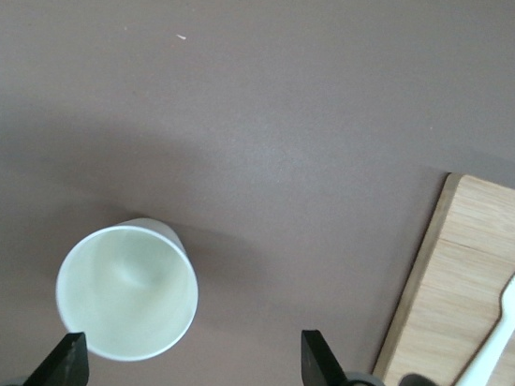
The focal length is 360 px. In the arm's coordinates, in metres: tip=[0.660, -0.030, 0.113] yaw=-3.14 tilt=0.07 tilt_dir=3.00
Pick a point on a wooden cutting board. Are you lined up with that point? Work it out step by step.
Wooden cutting board: at (468, 297)
Where the gripper would land: (193, 305)
Offset right in the image ≈ 0.215 m
Offset up in the image ≈ -0.030 m (as if seen from straight overhead; perspective puts the point's pixel above the landing spot)
Image right, in the arm's axes = (cos(yaw), sin(yaw)) = (cos(-3.14), sin(-3.14)) = (-1.000, -0.002)
Image up, in the arm's axes = (-sin(yaw), cos(yaw)) = (0.002, -1.000)
Move = offset right × image right + offset up × image up = 0.215 × (-1.000, -0.002) + (-0.030) × (0.002, -1.000) = (-0.215, 0.030) m
New position = tip + move = (0.660, -0.030) + (-0.215, 0.030) = (0.445, 0.000) m
Length of the move = √((-0.215)² + 0.030²) = 0.217 m
Lined up (within 0.02 m)? 0.217 ≥ 0.02, so no
